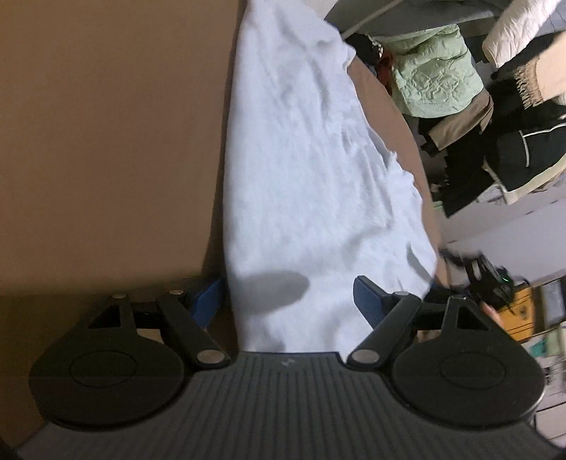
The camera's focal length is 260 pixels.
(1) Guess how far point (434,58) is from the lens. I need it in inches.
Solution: 33 inches
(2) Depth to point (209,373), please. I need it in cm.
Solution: 6 centimetres
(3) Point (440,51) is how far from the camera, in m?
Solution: 0.80 metres
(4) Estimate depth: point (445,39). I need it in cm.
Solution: 75 centimetres
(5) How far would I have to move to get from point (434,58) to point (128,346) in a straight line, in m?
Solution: 1.31 metres
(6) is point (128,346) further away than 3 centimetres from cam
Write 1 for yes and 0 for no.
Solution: 1
